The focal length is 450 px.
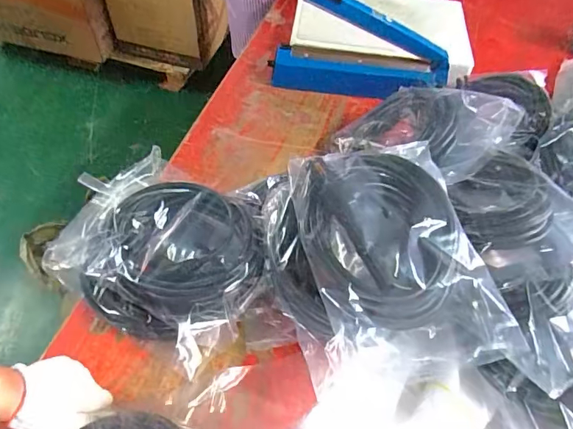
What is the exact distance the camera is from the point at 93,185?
2.693 feet

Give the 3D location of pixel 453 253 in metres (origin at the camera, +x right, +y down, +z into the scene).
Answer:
(0.226, 0.053, 0.602)

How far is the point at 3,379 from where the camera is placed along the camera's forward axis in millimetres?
524

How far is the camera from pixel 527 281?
0.60m

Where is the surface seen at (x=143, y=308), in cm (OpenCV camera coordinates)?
(-20.7, 13.6, 64.5)

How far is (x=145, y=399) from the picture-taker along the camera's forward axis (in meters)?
0.64

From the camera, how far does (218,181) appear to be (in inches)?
34.81

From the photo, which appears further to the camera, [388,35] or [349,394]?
[388,35]

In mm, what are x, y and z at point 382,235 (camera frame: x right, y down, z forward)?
(142, 31, 662)

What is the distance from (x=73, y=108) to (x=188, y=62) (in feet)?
1.85

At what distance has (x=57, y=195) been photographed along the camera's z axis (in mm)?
1803

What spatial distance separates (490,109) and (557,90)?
1.723ft

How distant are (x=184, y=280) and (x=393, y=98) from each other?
547mm

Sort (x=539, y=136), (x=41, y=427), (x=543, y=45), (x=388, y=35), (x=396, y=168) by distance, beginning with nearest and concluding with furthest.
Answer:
1. (x=41, y=427)
2. (x=396, y=168)
3. (x=539, y=136)
4. (x=388, y=35)
5. (x=543, y=45)

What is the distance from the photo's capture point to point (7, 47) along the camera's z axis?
201.6 cm

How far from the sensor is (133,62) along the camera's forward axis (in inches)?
76.43

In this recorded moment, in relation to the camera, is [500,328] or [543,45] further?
[543,45]

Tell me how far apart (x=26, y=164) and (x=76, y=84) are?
0.45 meters

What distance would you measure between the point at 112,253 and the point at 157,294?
0.375 feet

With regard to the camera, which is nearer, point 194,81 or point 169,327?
point 169,327

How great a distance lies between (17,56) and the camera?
2.02 meters

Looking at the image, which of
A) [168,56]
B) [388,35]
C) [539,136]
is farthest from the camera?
[168,56]

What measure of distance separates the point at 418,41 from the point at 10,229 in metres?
1.56
